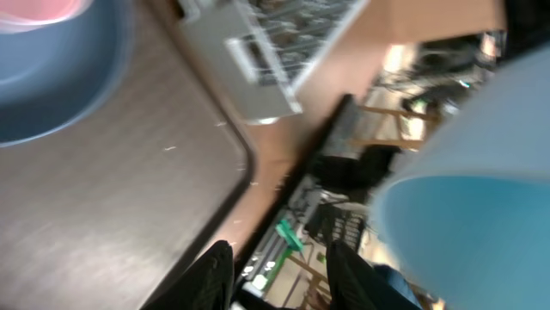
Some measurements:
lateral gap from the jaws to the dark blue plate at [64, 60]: left 18.4 cm
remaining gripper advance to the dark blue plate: 17.9 cm
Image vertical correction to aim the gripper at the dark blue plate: up
